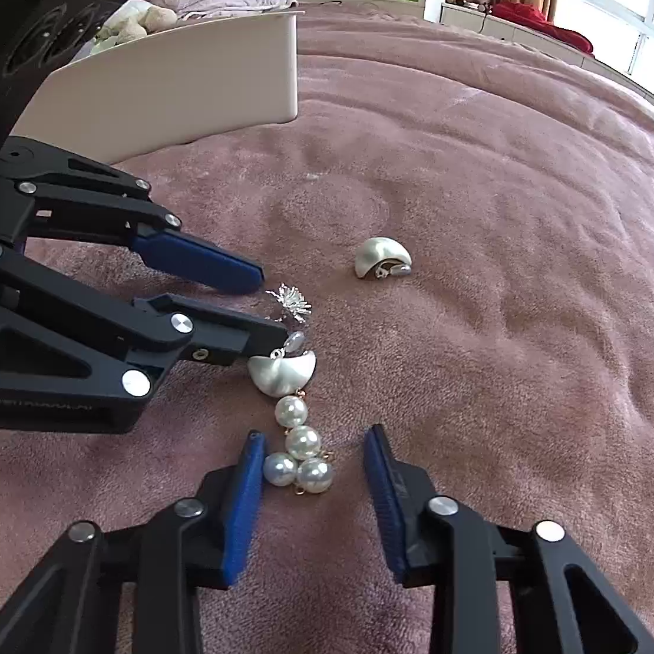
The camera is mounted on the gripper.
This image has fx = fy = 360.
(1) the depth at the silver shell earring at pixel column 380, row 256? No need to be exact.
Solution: Somewhere near 15 cm.
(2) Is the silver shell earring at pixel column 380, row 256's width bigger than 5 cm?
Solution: No.
